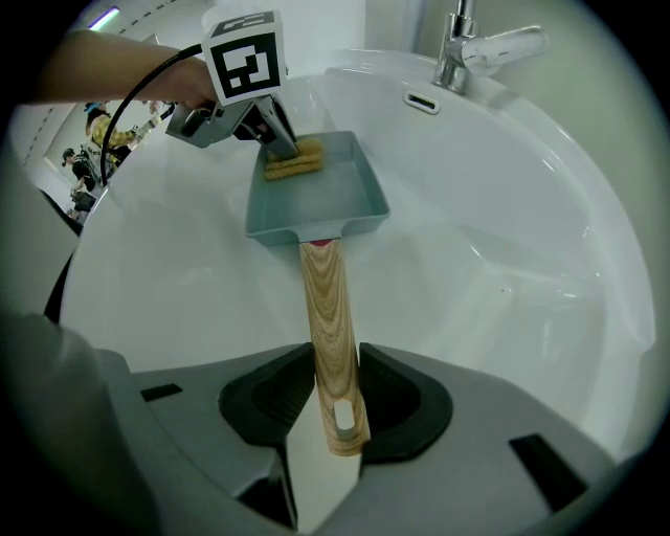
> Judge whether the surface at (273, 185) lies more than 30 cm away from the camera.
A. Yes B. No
B.
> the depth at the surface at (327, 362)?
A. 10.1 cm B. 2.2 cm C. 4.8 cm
A.
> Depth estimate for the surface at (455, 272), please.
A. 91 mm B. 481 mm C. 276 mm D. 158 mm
D.
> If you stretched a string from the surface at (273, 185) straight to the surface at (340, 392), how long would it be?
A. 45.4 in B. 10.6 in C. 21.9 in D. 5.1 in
B.
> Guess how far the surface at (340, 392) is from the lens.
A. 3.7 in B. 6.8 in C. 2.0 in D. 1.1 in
A.
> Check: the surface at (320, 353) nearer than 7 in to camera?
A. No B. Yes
B.
